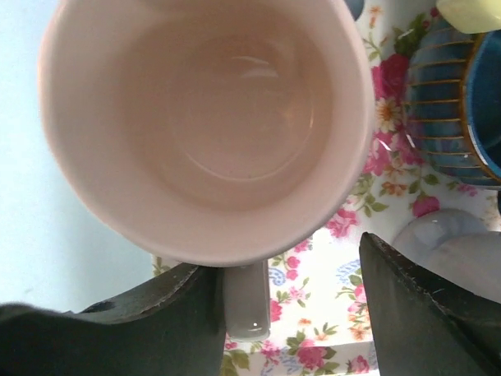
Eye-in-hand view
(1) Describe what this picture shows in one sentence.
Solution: A black gripper is at a pale pink cup with a handle, above a white surface with a pink floral pattern, with a blue striped cup and other items at the right.
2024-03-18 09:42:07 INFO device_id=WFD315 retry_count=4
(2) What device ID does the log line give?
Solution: The device ID is WFD315.
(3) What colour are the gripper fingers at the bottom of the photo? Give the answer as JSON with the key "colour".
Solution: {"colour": "black"}
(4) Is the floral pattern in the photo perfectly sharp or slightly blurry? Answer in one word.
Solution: Blurry
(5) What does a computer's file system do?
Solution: It organises how files are stored, named and found on a storage device.
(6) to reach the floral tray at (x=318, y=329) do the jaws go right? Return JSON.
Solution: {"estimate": true}
